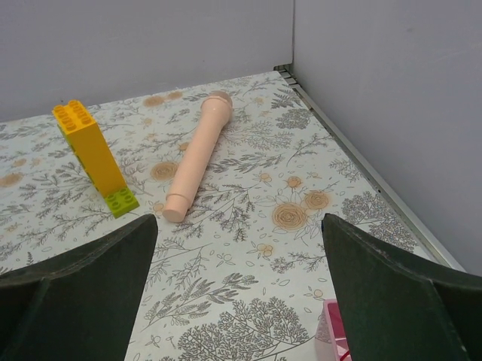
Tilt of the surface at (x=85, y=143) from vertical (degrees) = 0
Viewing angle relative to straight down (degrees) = 46
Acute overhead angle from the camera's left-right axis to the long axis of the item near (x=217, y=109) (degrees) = 76
